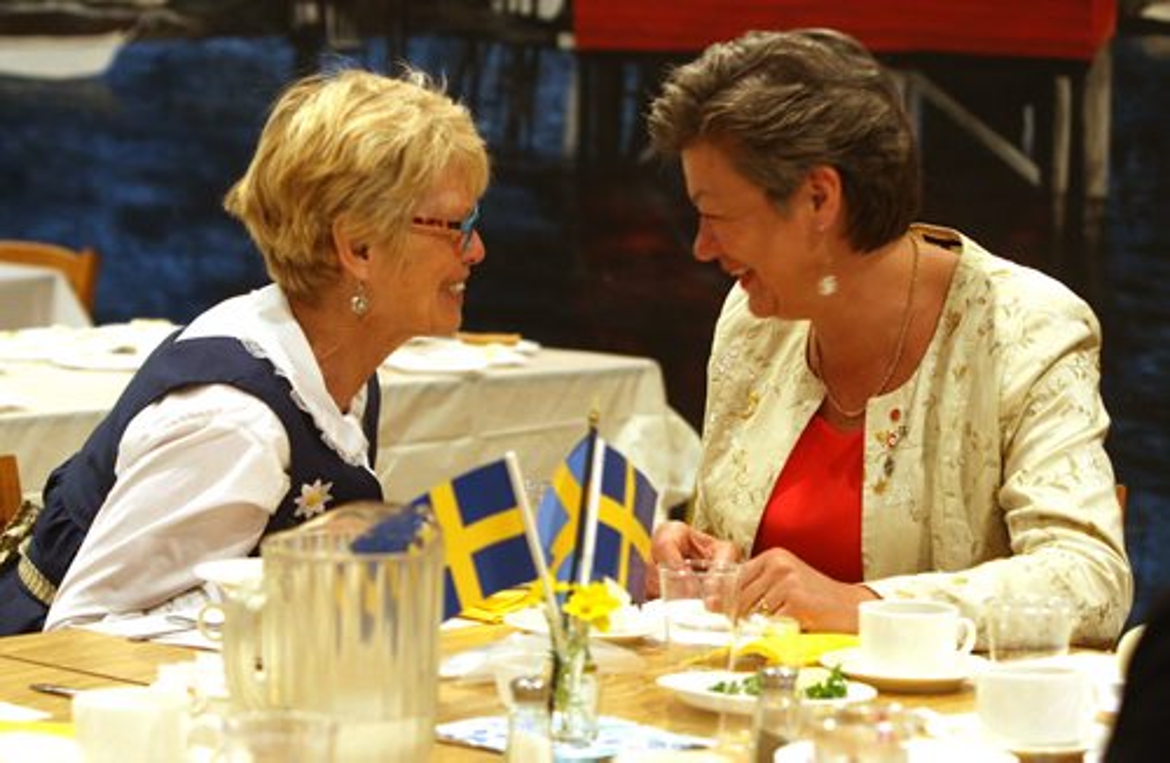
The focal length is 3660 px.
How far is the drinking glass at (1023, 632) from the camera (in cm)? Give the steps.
Opposite edges: (985, 628), (1073, 628)
True size ≈ 8.8 cm
Size in the image = 1073 - 985 = 88 px
Depth = focal length * true size / size in the image = 3660 * 8.8 / 88 = 366.0 cm
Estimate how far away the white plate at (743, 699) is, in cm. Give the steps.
Opposite edges: (665, 692), (875, 690)
True size ≈ 20.8 cm
Size in the image = sqrt((875 - 665)^2 + (692 - 690)^2) = 210 px
Depth = focal length * true size / size in the image = 3660 * 20.8 / 210 = 362.5 cm
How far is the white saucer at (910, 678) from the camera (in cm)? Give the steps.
Opposite edges: (822, 662), (976, 672)
True size ≈ 16.0 cm
Size in the image = sqrt((976 - 822)^2 + (672 - 662)^2) = 154 px
Depth = focal length * true size / size in the image = 3660 * 16.0 / 154 = 380.3 cm
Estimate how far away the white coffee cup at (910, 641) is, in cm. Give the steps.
Opposite edges: (858, 636), (976, 636)
True size ≈ 12.3 cm
Size in the image = 976 - 858 = 118 px
Depth = focal length * true size / size in the image = 3660 * 12.3 / 118 = 381.5 cm
